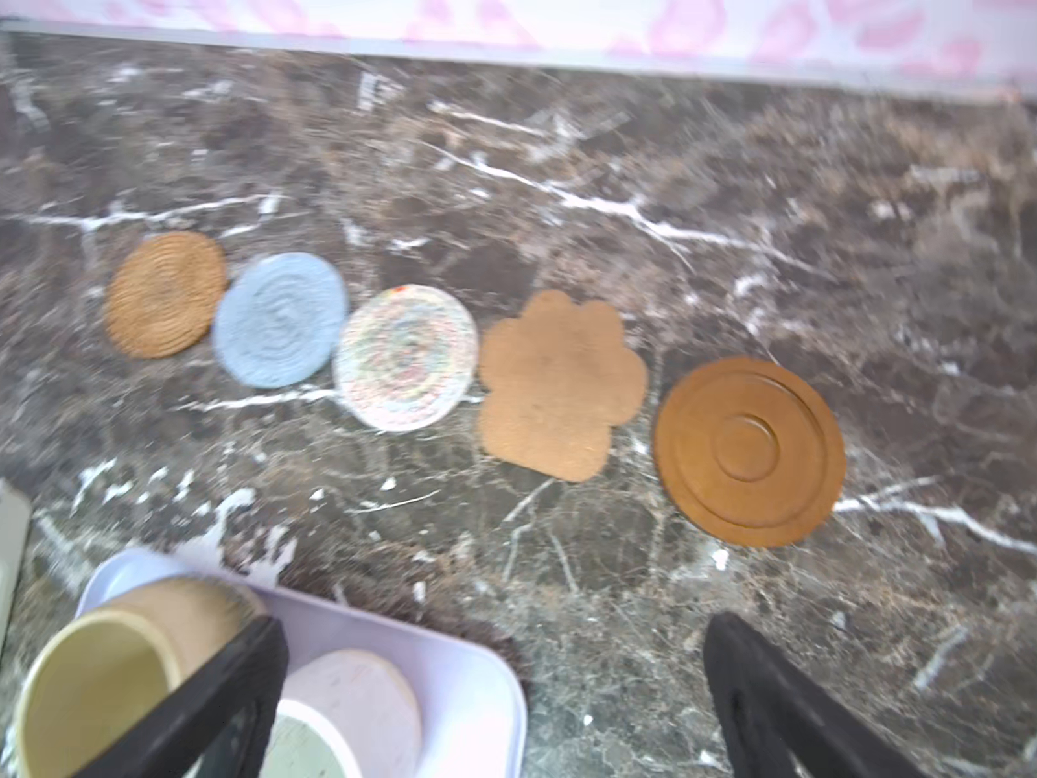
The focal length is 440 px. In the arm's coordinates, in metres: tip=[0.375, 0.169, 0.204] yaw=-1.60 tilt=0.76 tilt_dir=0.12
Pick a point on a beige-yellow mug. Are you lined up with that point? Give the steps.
Beige-yellow mug: pixel (117, 660)
Where the gripper would land if lowered straight down: (529, 562)
Gap right in the picture ≈ -0.225 m
Gap up in the picture ≈ -0.045 m
Picture right, in the arm's axes = (cos(yaw), sin(yaw)) = (cos(-1.60), sin(-1.60)) = (-0.029, -1.000)
Picture up, in the arm's axes = (-sin(yaw), cos(yaw)) = (1.000, -0.029)
Move = gap right * picture right + gap up * picture up = -0.225 * (-0.029, -1.000) + (-0.045) * (1.000, -0.029) = (-0.038, 0.226) m
Goal = tip + move = (0.375, 0.169) + (-0.038, 0.226) = (0.337, 0.395) m
Length of the move = sqrt((-0.038)^2 + 0.226^2) = 0.229 m
Lined up (within 0.02 m)? 0.229 >= 0.02, so no
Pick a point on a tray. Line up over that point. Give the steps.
Tray: pixel (463, 682)
Where the gripper would land if lowered straight down: (529, 562)
Gap right in the picture ≈ -0.041 m
Gap up in the picture ≈ -0.064 m
Picture right, in the arm's axes = (cos(yaw), sin(yaw)) = (cos(-1.60), sin(-1.60)) = (-0.029, -1.000)
Picture up, in the arm's axes = (-sin(yaw), cos(yaw)) = (1.000, -0.029)
Move = gap right * picture right + gap up * picture up = -0.041 * (-0.029, -1.000) + (-0.064) * (1.000, -0.029) = (-0.063, 0.043) m
Goal = tip + move = (0.375, 0.169) + (-0.063, 0.043) = (0.312, 0.212) m
Length of the move = sqrt((-0.063)^2 + 0.043^2) = 0.076 m
Already lined up (within 0.02 m)? 0.076 >= 0.02, so no
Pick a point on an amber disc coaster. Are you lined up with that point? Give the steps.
Amber disc coaster: pixel (165, 290)
Where the gripper would land if lowered straight down: (529, 562)
Gap right in the picture ≈ -0.294 m
Gap up in the picture ≈ 0.199 m
Picture right, in the arm's axes = (cos(yaw), sin(yaw)) = (cos(-1.60), sin(-1.60)) = (-0.029, -1.000)
Picture up, in the arm's axes = (-sin(yaw), cos(yaw)) = (1.000, -0.029)
Move = gap right * picture right + gap up * picture up = -0.294 * (-0.029, -1.000) + 0.199 * (1.000, -0.029) = (0.208, 0.288) m
Goal = tip + move = (0.375, 0.169) + (0.208, 0.288) = (0.583, 0.457) m
Length of the move = sqrt(0.208^2 + 0.288^2) = 0.355 m
Lined up (within 0.02 m)? 0.355 >= 0.02, so no
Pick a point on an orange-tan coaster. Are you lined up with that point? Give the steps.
Orange-tan coaster: pixel (562, 374)
Where the gripper would land if lowered straight down: (529, 562)
Gap right in the picture ≈ 0.028 m
Gap up in the picture ≈ 0.114 m
Picture right, in the arm's axes = (cos(yaw), sin(yaw)) = (cos(-1.60), sin(-1.60)) = (-0.029, -1.000)
Picture up, in the arm's axes = (-sin(yaw), cos(yaw)) = (1.000, -0.029)
Move = gap right * picture right + gap up * picture up = 0.028 * (-0.029, -1.000) + 0.114 * (1.000, -0.029) = (0.113, -0.031) m
Goal = tip + move = (0.375, 0.169) + (0.113, -0.031) = (0.488, 0.138) m
Length of the move = sqrt(0.113^2 + (-0.031)^2) = 0.117 m
Lined up (within 0.02 m)? 0.117 >= 0.02, so no
